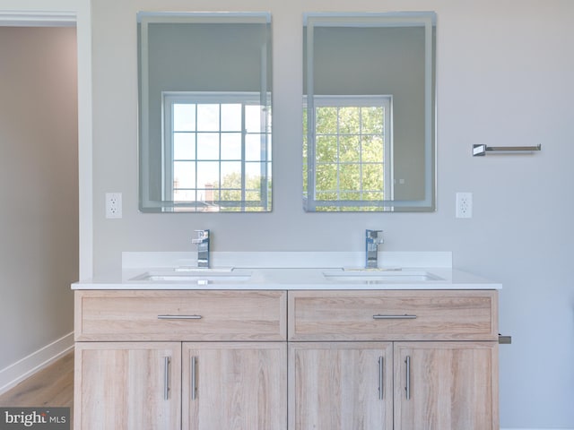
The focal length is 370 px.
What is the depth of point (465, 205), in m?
1.761
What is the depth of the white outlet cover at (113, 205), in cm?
175.7
